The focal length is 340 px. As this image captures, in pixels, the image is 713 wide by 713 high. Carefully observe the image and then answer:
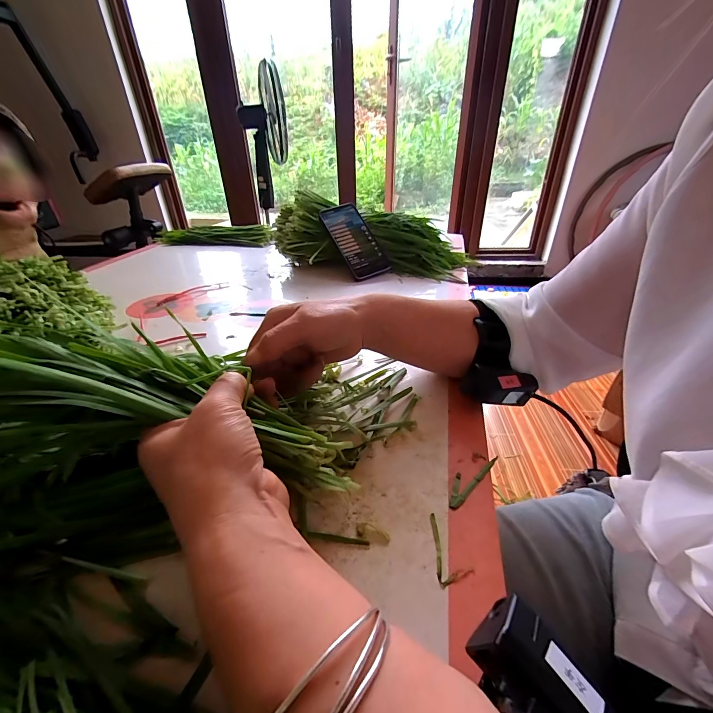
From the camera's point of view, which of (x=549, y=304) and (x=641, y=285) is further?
(x=549, y=304)

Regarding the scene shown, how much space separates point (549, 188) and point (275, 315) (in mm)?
2342

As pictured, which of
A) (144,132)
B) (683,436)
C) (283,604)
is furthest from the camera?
(144,132)

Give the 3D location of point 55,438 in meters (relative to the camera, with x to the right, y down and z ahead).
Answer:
(-0.167, 0.045, 0.189)

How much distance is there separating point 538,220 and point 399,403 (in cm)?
228.0

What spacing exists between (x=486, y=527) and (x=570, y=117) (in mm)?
2350

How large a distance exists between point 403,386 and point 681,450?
0.216 metres

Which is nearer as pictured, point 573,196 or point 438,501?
point 438,501

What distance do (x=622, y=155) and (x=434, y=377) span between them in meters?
2.354

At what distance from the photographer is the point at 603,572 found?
299 mm

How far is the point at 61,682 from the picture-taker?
0.490ft

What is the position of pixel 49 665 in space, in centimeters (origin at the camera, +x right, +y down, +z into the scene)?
(-14.1, 14.2, 15.7)

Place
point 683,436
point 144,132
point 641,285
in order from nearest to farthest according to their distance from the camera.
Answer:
point 683,436
point 641,285
point 144,132

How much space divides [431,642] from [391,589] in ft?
0.104

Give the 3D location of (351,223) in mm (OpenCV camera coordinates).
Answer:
(-9, -254, 651)

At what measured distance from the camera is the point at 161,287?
76.0 centimetres

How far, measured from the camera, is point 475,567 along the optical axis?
212mm

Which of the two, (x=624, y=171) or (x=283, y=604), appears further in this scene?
(x=624, y=171)

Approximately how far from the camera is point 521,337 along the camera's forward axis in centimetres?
33.0

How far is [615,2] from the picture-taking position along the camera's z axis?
4.953 ft

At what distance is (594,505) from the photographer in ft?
1.149

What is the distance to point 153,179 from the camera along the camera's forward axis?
180.9 centimetres

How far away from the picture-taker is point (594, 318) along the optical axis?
28.2 cm
